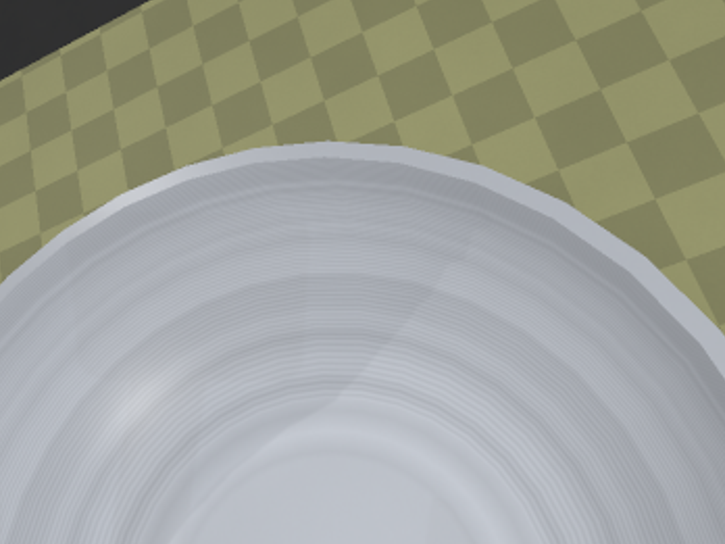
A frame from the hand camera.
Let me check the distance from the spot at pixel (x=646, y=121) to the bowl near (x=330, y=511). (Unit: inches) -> 4.1 in.
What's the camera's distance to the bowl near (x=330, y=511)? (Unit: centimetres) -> 15.8 cm.
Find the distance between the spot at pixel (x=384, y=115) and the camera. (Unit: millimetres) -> 195 mm.
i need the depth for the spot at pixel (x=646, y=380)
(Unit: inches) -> 5.0 in.
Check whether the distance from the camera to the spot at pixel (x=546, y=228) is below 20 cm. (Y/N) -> Y.
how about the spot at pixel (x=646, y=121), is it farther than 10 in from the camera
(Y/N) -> N.
